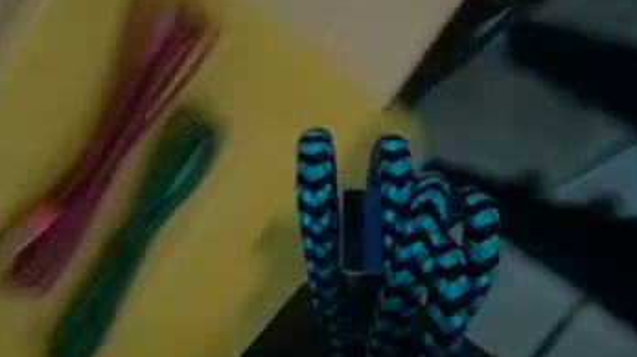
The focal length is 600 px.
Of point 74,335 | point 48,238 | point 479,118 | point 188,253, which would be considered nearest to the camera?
point 48,238

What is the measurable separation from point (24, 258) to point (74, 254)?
0.023 metres

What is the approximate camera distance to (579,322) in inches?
83.57

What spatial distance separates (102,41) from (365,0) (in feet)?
0.480

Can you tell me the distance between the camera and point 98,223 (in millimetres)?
302

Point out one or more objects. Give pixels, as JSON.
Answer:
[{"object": "magenta cable", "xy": [104, 133]}, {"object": "dark green cable", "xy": [131, 243]}]

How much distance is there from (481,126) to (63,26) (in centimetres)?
125.5

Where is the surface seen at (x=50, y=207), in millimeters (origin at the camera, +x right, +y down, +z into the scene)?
(-129, 14, 282)

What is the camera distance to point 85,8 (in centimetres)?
26.9

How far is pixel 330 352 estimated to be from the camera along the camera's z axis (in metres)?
0.078

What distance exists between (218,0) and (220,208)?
0.373 feet

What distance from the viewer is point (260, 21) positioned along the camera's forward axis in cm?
31.3

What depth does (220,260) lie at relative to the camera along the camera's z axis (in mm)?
352

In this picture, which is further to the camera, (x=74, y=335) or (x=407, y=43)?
(x=407, y=43)

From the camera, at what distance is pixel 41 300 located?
0.999 feet

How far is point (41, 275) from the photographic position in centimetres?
28.5

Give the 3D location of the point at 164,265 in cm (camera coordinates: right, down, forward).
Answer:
(-8.8, 5.0, 33.6)

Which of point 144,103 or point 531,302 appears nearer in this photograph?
point 144,103
